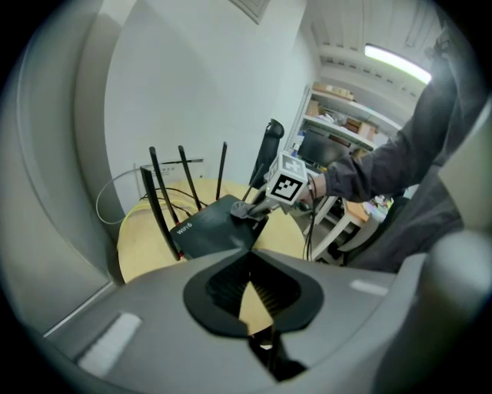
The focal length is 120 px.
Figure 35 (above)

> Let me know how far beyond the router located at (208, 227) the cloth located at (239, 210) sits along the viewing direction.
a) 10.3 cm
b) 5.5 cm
b
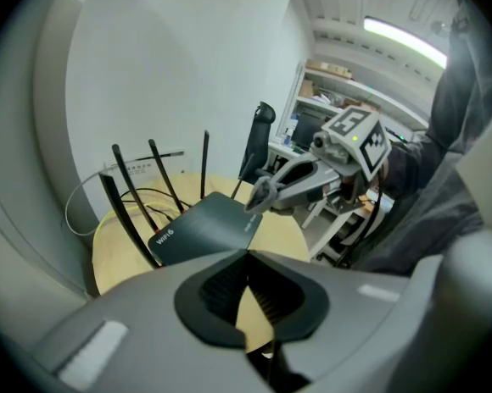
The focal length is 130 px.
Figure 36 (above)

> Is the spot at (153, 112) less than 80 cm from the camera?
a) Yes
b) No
a
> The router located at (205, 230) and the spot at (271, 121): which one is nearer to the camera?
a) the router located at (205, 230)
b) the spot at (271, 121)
a
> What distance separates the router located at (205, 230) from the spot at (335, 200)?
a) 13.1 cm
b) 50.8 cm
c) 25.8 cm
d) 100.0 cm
c
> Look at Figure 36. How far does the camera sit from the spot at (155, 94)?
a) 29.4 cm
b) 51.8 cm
a
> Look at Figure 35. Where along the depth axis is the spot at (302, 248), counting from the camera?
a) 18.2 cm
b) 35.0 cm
b
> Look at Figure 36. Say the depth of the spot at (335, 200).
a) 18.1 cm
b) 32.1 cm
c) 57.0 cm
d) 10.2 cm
a
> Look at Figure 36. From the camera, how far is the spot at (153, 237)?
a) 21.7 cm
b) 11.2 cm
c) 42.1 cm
a
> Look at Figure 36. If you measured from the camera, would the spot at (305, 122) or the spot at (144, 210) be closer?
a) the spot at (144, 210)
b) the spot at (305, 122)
a
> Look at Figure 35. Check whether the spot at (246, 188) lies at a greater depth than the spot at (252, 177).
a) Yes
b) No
b
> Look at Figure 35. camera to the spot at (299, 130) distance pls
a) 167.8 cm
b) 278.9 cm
a
